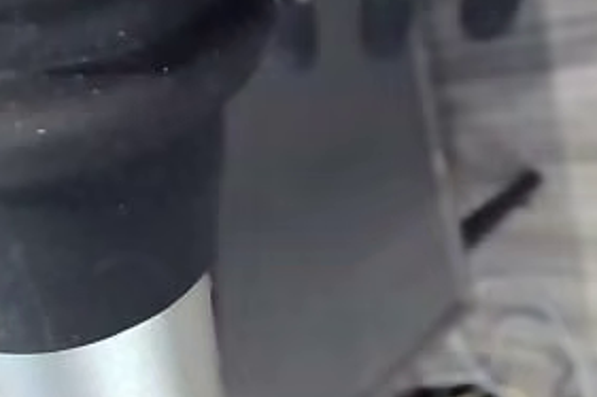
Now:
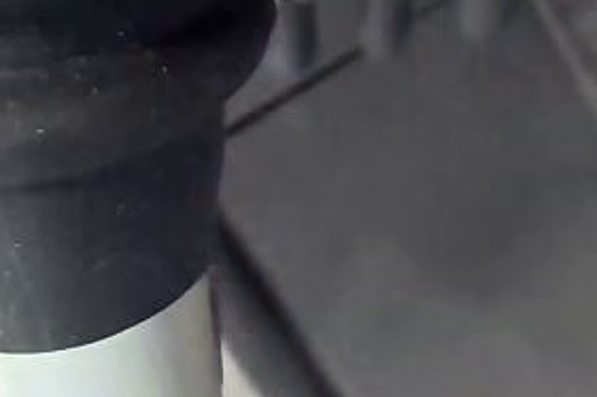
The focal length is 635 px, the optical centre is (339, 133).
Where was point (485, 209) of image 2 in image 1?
[286, 138]
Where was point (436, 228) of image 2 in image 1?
[235, 140]
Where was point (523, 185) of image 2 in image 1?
[328, 129]
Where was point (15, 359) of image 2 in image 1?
on the gripper
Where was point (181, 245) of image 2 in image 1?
on the gripper
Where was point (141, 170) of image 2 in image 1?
on the gripper
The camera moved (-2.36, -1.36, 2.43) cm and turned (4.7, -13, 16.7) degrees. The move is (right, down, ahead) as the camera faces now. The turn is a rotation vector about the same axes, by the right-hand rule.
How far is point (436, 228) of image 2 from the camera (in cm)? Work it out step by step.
Same point in image 1: (235, 140)
Lens distortion: small
With the camera's turn undone = (235, 140) rotated by (-4.7, 13, -16.7) degrees = (392, 200)
Parallax in x = 392 − 436 = -44 px
Pixels from centre = 392 − 339 = 53 px
Depth = (focal length × move right − pixels from centre × move ahead) / parallax = (635 × (-2.36) − 53 × 2.43) / (-44) = (-1498.6 − 128.79) / (-44) = -1627.39 / (-44) = 37.0 cm
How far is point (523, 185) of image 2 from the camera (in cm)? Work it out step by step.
Same point in image 1: (328, 129)
Lens distortion: small
With the camera's turn undone = (328, 129) rotated by (-4.7, 13, -16.7) degrees = (479, 163)
Parallax in x = 479 − 523 = -44 px
Pixels from centre = 479 − 339 = 140 px
Depth = (focal length × move right − pixels from centre × move ahead) / parallax = (635 × (-2.36) − 140 × 2.43) / (-44) = (-1498.6 − 340.2) / (-44) = -1838.8 / (-44) = 41.8 cm
